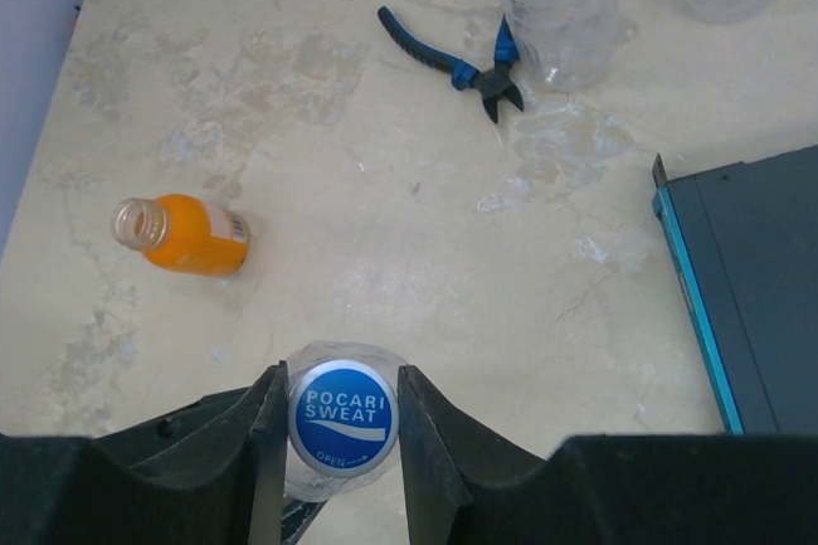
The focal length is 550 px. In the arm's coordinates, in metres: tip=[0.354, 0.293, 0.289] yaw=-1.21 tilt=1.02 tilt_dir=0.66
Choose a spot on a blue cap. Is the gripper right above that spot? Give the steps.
Blue cap: pixel (341, 403)
Going straight down, the gripper lands at: (344, 384)
Gap right in the image ≈ 0.008 m
Gap up in the image ≈ -0.004 m
Image right, in the arm's axes = (cos(yaw), sin(yaw)) = (cos(-1.21), sin(-1.21)) = (0.353, -0.936)
Image up, in the arm's axes = (-sin(yaw), cos(yaw)) = (0.936, 0.353)
Move = gap right * image right + gap up * image up = 0.008 * (0.353, -0.936) + (-0.004) * (0.936, 0.353) = (-0.001, -0.009) m
Target = tip + move = (0.354, 0.293) + (-0.001, -0.009) = (0.353, 0.284) m
Distance to move = sqrt((-0.001)^2 + (-0.009)^2) = 0.009 m
Lined up (within 0.02 m)? 0.009 < 0.02, so yes
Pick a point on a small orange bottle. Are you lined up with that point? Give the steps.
Small orange bottle: pixel (189, 235)
Going straight down, the gripper lands at: (344, 384)
Gap right in the image ≈ -0.226 m
Gap up in the image ≈ 0.108 m
Image right, in the arm's axes = (cos(yaw), sin(yaw)) = (cos(-1.21), sin(-1.21)) = (0.353, -0.936)
Image up, in the arm's axes = (-sin(yaw), cos(yaw)) = (0.936, 0.353)
Move = gap right * image right + gap up * image up = -0.226 * (0.353, -0.936) + 0.108 * (0.936, 0.353) = (0.021, 0.250) m
Target = tip + move = (0.354, 0.293) + (0.021, 0.250) = (0.375, 0.543) m
Distance to move = sqrt(0.021^2 + 0.250^2) = 0.251 m
Lined up (within 0.02 m)? 0.251 >= 0.02, so no
